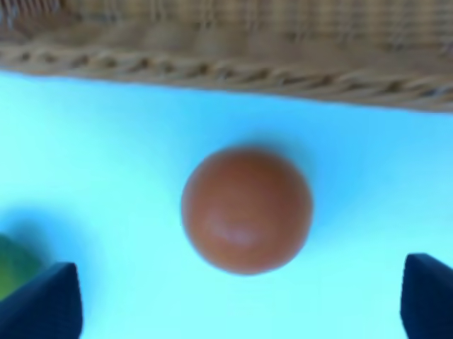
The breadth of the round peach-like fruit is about 0.06 meters.
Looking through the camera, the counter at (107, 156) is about 0.24 meters away.
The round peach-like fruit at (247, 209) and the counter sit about 0.10 meters from each other.
